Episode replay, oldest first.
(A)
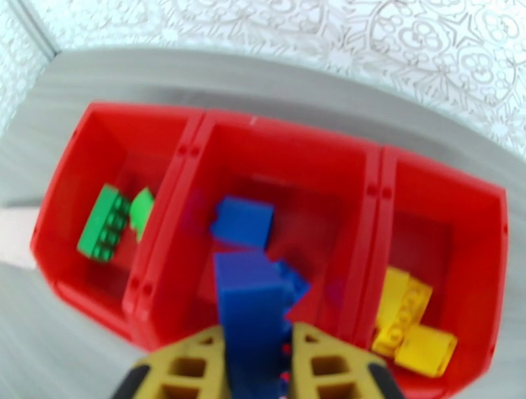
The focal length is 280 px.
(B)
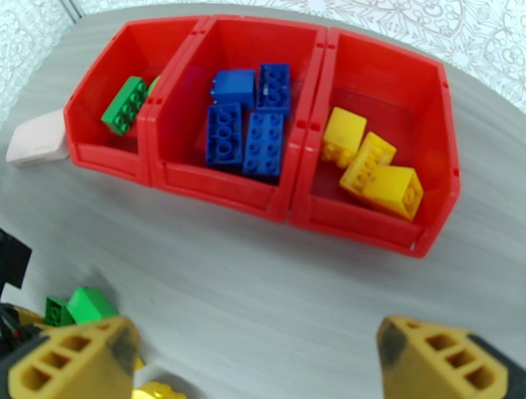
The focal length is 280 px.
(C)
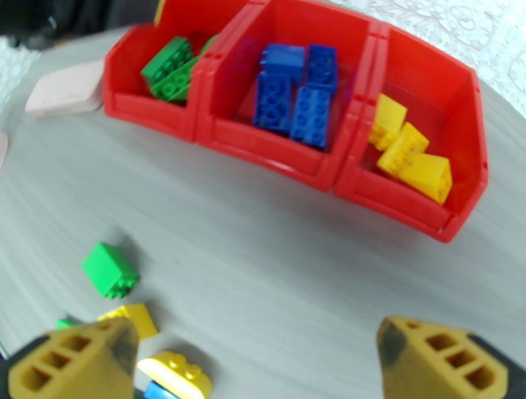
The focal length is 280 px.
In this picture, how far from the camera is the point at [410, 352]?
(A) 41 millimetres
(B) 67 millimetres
(B)
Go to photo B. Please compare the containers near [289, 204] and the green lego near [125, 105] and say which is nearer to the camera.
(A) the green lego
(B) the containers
(B)
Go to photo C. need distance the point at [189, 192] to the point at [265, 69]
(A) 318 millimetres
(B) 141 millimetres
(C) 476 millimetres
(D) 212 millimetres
(B)
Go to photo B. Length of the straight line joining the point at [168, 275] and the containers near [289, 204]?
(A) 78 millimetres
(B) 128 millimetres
(B)
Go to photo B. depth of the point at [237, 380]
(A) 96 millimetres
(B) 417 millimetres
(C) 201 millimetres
(C)
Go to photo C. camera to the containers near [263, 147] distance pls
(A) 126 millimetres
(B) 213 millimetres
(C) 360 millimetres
(B)
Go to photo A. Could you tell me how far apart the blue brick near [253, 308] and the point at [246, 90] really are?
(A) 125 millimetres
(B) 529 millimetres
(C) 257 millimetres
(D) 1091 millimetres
(C)
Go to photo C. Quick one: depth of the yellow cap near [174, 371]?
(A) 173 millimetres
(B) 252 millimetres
(A)
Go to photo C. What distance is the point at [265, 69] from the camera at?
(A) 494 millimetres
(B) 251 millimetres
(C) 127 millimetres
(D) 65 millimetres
(B)
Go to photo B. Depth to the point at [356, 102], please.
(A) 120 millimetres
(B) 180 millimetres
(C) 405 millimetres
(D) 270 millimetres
(D)
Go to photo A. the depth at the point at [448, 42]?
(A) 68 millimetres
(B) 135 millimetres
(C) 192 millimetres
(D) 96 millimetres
(C)
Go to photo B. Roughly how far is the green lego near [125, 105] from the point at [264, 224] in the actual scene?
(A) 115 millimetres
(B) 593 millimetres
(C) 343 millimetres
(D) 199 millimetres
(D)
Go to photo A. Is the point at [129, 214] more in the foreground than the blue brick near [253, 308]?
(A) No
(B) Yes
(A)
